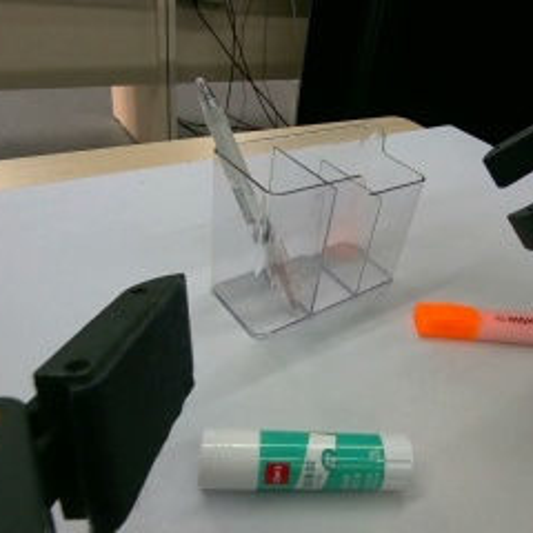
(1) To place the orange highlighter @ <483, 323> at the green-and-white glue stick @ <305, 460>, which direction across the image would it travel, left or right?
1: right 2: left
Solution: 2
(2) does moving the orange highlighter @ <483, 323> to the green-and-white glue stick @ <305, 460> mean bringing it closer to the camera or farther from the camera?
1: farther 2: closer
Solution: 2
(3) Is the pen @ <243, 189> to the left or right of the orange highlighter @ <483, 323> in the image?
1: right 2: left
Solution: 2
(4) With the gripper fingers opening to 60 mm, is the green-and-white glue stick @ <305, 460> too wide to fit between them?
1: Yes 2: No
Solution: 2
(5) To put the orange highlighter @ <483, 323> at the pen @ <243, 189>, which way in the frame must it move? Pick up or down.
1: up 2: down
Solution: 1
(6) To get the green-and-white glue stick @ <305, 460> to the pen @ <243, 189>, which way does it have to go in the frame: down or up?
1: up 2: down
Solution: 1
